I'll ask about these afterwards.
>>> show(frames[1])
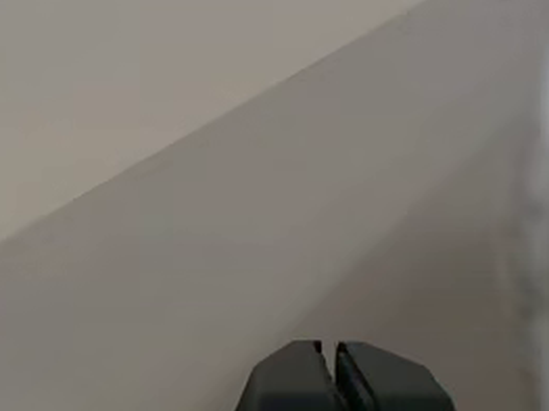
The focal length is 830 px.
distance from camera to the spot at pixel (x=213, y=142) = 237 mm.
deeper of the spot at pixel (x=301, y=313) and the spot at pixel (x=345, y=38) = The spot at pixel (x=345, y=38).
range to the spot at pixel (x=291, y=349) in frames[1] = 87 mm.
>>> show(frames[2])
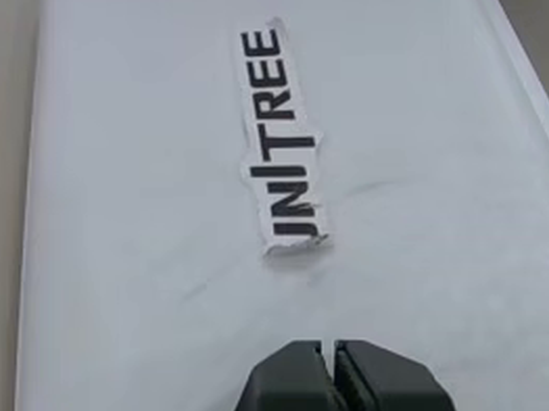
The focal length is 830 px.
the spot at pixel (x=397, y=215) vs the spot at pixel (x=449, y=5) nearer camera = The spot at pixel (x=397, y=215).
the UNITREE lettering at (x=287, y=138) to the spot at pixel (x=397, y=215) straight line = 23 mm.
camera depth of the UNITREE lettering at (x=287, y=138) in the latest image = 127 mm.
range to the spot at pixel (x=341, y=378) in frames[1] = 83 mm.
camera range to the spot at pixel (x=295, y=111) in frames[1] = 254 mm.
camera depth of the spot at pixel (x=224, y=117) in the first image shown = 250 mm.
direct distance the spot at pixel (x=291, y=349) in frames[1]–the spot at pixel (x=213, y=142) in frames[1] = 155 mm.
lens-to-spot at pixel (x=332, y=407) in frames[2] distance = 74 mm.
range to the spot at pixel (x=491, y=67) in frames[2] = 132 mm.
